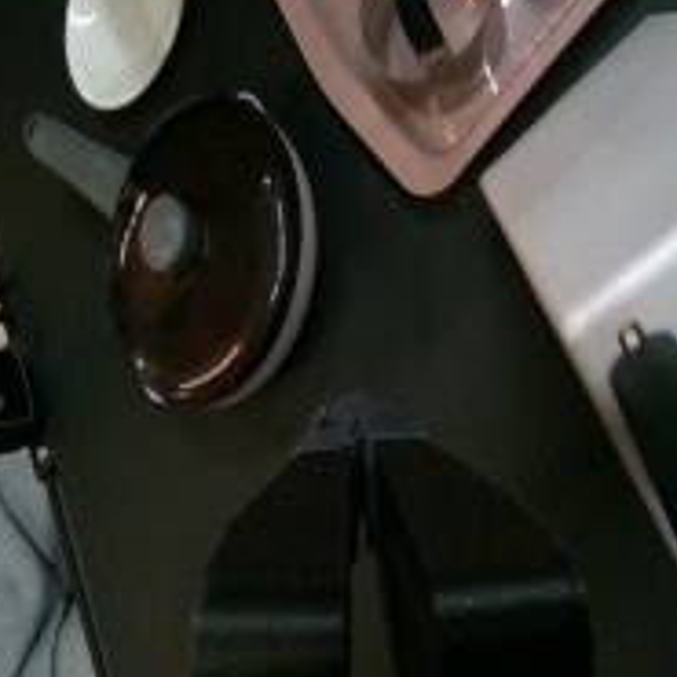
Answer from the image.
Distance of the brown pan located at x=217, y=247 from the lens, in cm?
25.7 cm
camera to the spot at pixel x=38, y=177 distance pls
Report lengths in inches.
15.2 in
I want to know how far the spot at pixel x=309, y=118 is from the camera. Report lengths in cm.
29.4 cm
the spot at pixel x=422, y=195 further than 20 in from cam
no
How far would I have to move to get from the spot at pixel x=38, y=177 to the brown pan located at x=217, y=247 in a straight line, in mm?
205 mm
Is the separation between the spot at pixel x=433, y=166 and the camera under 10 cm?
no
